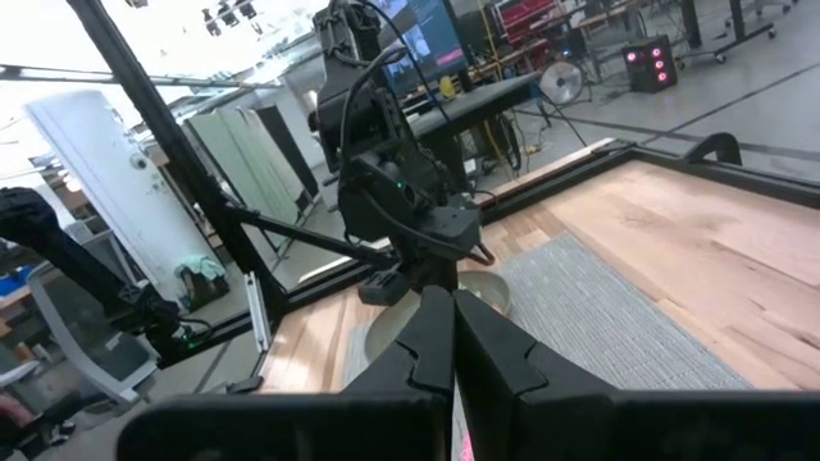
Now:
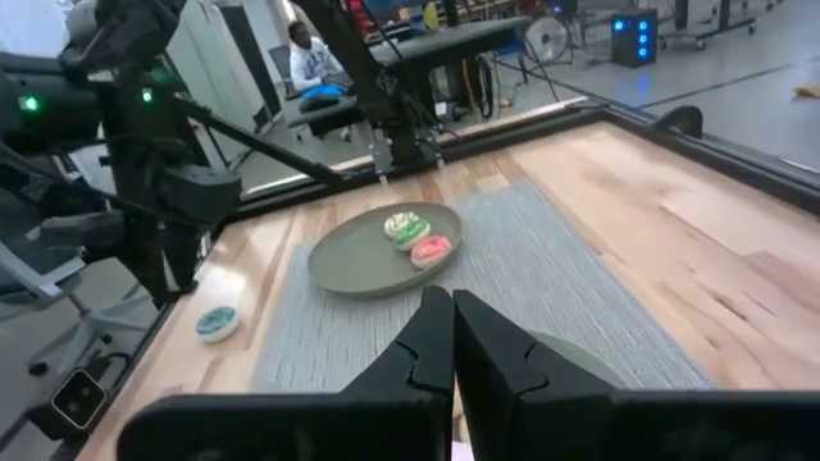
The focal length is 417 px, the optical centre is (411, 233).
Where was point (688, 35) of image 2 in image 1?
[705, 52]
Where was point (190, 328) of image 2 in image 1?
hidden
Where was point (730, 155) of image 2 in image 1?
[775, 177]
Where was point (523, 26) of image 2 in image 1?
[536, 78]
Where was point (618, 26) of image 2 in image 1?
[631, 57]
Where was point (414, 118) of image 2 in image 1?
[447, 186]
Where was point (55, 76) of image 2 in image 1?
moved
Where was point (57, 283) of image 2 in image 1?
[134, 388]
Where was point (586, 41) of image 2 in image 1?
[601, 76]
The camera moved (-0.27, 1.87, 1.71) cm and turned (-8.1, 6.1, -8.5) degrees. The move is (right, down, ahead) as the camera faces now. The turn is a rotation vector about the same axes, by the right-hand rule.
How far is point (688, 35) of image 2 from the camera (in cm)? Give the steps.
Match in image 1: (705, 52)
Lens distortion: small
With the camera's turn undone = (705, 52) rotated by (8.1, -6.1, 8.5) degrees = (686, 37)
Disparity in x = 686 - 688 = -2 px, too small to triangulate
Depth by eye: about 393.7 cm
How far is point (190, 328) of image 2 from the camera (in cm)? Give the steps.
Match in image 1: hidden, so can't triangulate
Depth by eye: about 50.1 cm
